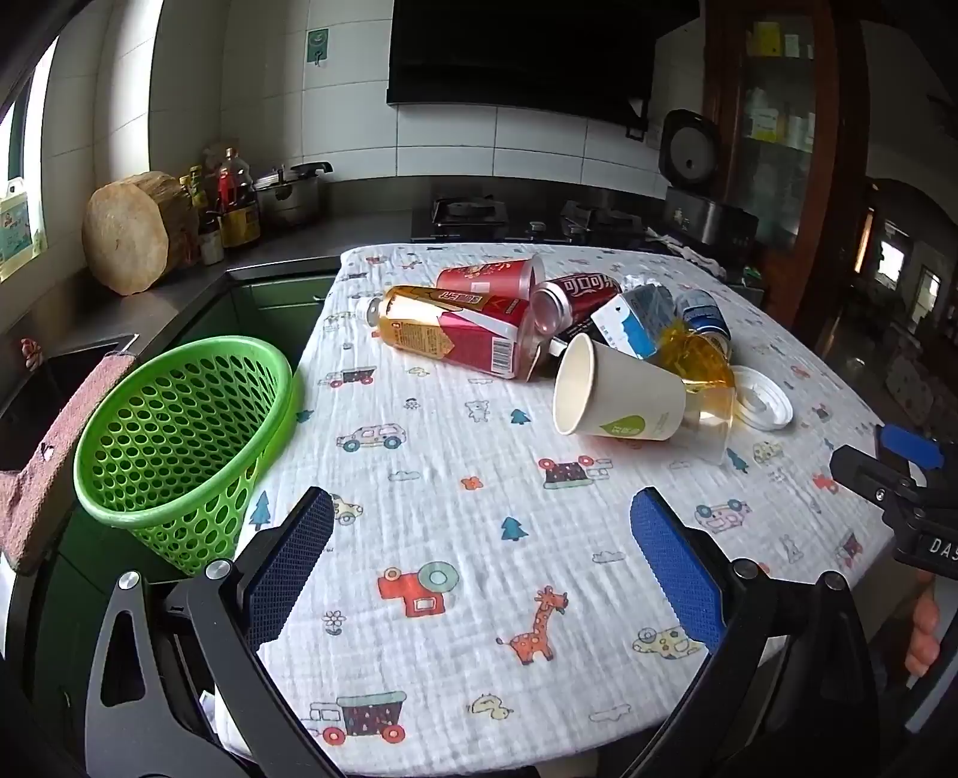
1. Which object, the white paper cup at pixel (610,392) or the bottle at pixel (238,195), has the smaller real-world dimensions?
the white paper cup
2. To get the green perforated plastic basket at pixel (174,449) over to the white paper cup, would it have to go right or left in the image?
right
3. The green perforated plastic basket at pixel (174,449) is the target. Does the bottle need to go farther from the camera or closer to it to reach it? Answer with one word.
closer
4. For the green perforated plastic basket at pixel (174,449) to reach the white paper cup, which depth direction relative to the camera is needed: farther or closer?
closer
5. which direction does the white paper cup need to be dragged to reach the bottle, right or left?
left
6. Answer up or down. In the frame, which way is the bottle from the white paper cup?
up
7. quick one: in the image, would the green perforated plastic basket at pixel (174,449) go down or up to get to the bottle?
up
